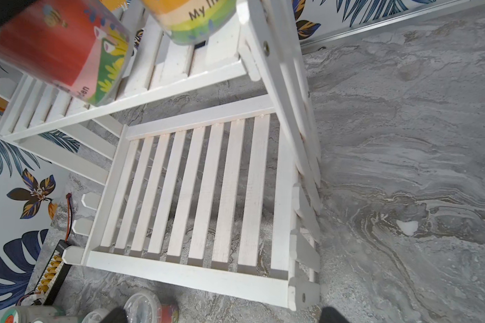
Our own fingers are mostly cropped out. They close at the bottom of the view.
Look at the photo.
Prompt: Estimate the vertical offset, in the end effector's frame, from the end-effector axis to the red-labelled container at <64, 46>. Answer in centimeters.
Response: 9.6 up

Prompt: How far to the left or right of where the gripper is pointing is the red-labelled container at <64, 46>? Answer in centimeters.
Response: 9.4 to the left

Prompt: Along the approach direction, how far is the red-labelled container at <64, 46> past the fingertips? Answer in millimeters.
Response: 91

